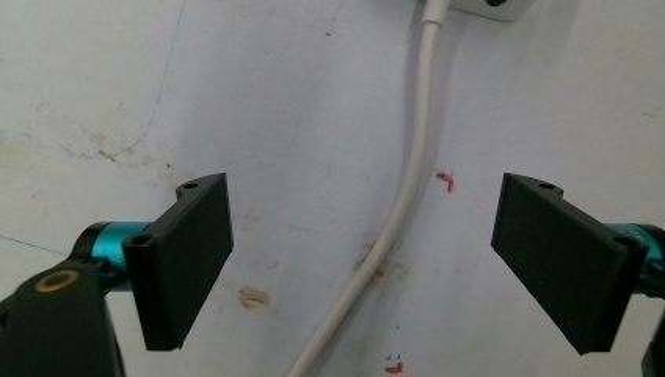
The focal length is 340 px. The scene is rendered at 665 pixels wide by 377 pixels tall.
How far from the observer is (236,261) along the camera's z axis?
0.171m

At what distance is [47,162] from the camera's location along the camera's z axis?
0.579 feet

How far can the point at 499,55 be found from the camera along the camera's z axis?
0.166 m

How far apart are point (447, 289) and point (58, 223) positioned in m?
0.202

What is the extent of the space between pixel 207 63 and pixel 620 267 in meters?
0.179

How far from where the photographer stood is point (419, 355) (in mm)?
167

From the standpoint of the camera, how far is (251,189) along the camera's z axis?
0.562ft

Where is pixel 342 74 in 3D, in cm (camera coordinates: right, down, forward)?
(0.6, -5.6, 17.0)

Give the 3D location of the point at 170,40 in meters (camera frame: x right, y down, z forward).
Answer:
(-0.083, -0.076, 0.174)

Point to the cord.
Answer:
[408, 195]

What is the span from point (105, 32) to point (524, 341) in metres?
0.264

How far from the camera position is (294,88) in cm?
17.1

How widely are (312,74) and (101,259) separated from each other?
127 mm

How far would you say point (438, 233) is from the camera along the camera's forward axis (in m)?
0.167

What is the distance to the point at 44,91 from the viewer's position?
0.581 feet
